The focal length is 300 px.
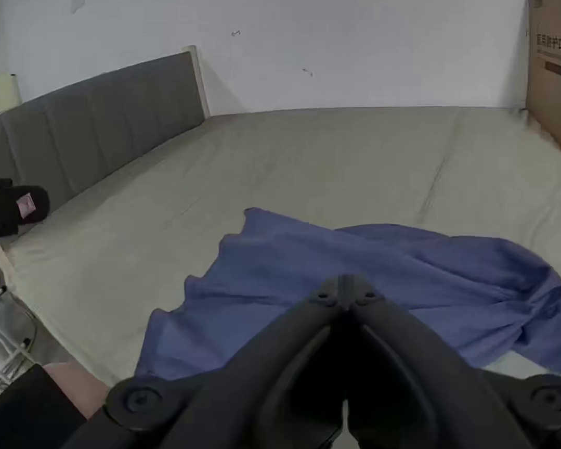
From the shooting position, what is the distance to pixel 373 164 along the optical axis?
681 millimetres

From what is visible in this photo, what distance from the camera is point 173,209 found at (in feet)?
2.268

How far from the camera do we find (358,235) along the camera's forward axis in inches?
18.20

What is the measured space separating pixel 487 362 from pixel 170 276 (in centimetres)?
47.8

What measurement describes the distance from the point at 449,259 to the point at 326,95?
102.0 cm

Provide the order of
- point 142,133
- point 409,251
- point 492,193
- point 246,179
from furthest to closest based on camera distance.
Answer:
point 142,133 > point 246,179 > point 492,193 > point 409,251

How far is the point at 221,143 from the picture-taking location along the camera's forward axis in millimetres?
1032

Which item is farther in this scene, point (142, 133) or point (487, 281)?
point (142, 133)

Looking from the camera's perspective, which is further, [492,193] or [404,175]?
[404,175]

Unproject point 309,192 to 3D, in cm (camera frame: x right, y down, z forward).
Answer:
(6.1, -6.8, 63.2)

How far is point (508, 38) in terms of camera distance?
0.706m

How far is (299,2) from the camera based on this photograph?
0.968 meters

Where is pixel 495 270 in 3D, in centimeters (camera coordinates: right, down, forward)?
(27.1, 7.5, 31.5)

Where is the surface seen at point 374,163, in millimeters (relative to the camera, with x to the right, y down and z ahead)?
(230, -148, 685)

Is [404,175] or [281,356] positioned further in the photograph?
[404,175]

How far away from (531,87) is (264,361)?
125.7cm

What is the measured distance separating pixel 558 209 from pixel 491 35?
31.87 inches

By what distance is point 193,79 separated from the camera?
132.1 centimetres

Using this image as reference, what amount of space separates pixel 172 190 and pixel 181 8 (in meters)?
1.082

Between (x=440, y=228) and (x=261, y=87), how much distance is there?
1.116 metres

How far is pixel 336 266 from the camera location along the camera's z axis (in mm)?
412

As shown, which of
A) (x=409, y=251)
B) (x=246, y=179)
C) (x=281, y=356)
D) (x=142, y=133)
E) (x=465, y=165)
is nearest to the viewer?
(x=281, y=356)

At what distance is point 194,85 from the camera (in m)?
1.331
